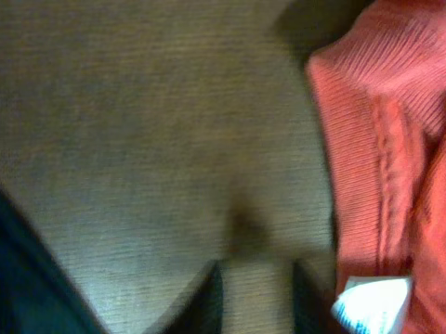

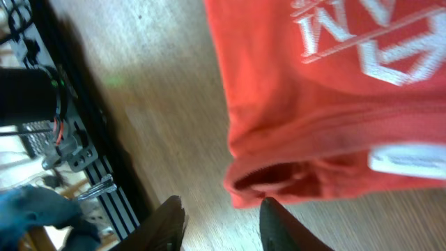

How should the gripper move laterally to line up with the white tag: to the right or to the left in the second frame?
right
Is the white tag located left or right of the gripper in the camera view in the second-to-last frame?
right
